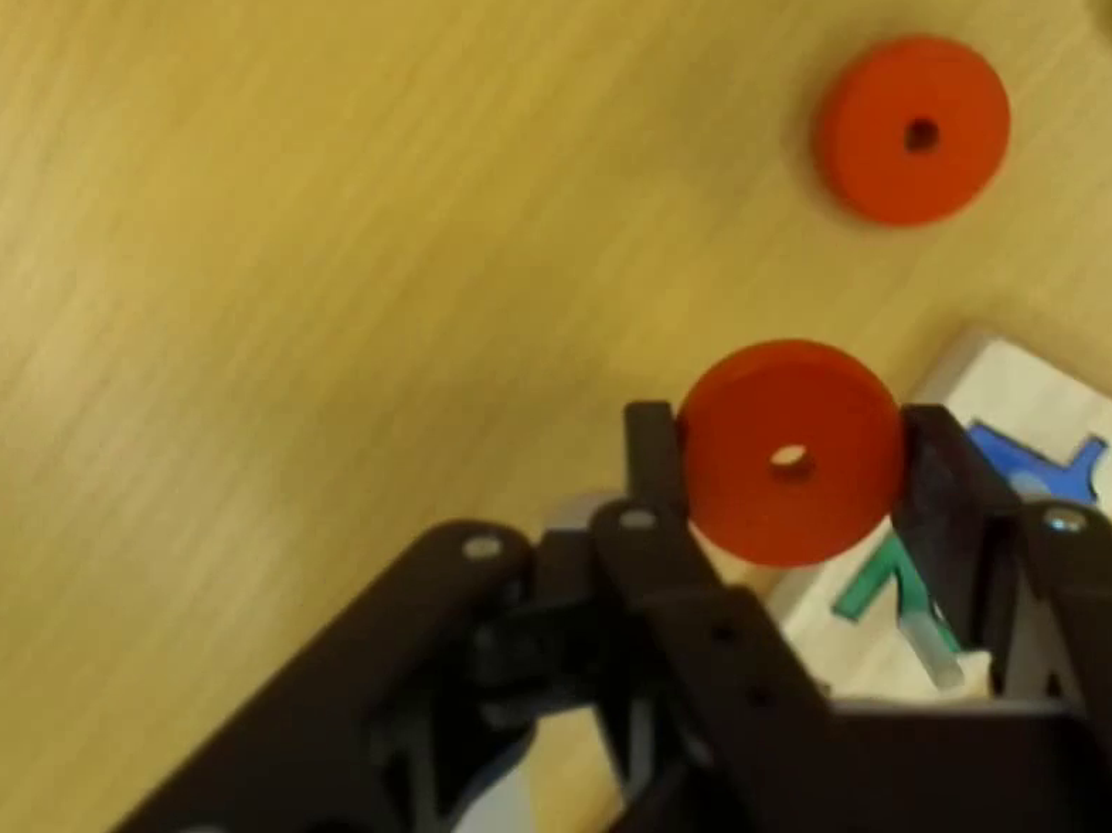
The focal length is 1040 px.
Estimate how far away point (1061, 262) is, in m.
0.225
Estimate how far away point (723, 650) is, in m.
0.094
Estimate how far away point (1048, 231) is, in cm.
22.1
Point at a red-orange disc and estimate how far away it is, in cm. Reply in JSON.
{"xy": [789, 412], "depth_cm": 14.5}
